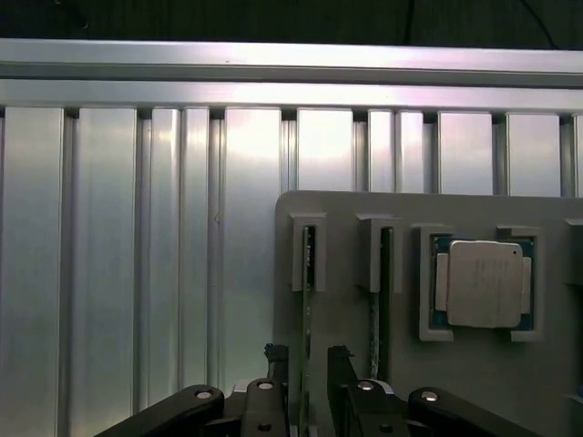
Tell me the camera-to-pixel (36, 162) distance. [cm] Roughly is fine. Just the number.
19
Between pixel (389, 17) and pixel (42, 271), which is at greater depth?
pixel (389, 17)
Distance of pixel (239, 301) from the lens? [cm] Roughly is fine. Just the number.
19
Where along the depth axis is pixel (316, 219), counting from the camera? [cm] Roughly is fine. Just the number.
17
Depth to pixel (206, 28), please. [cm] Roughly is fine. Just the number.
105
